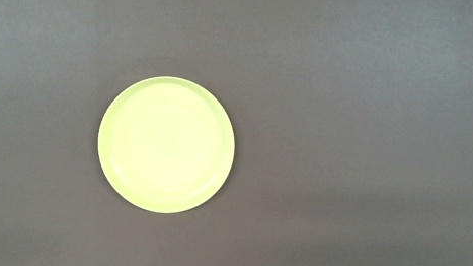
Operator: Can the hand, opened 0.1m, get around the yellow plate at (165, 144)? (Y/N)
Robot: N.
Operator: what is distance of the yellow plate at (165, 144) to the camera
I need it in m.
Robot: 0.546
